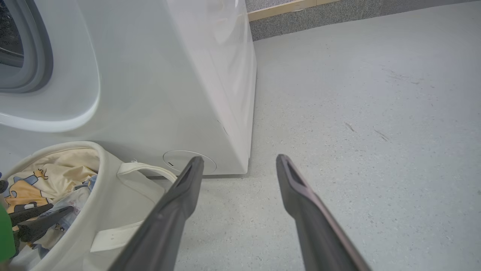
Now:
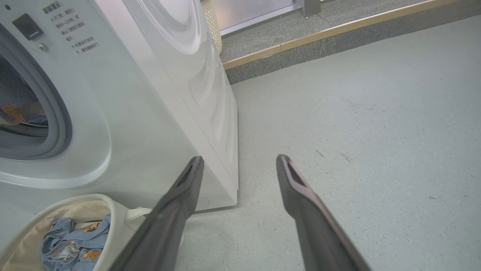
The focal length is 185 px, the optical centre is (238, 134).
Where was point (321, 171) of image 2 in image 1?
[349, 147]
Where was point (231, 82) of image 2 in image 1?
[253, 39]
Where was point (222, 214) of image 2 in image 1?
[229, 181]
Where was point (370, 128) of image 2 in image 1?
[414, 105]
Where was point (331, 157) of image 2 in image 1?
[363, 133]
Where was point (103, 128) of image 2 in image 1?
[88, 54]
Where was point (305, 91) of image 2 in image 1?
[338, 55]
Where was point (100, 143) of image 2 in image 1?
[87, 77]
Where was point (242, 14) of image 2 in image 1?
out of view
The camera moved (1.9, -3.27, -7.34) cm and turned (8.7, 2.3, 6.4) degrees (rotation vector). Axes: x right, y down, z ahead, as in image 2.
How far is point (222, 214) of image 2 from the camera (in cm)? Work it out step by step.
Match in image 1: (229, 181)
Lens distortion: small
Without the rotation = (229, 181) rotated by (-8.7, -2.3, -6.4) degrees = (228, 214)
Shift in x = 228 − 222 = 6 px, too small to triangulate
Depth by eye ≈ 48.3 cm
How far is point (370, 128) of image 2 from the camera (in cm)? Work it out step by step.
Match in image 1: (414, 105)
Lens distortion: too large to triangulate
Depth by eye ≈ 53.5 cm
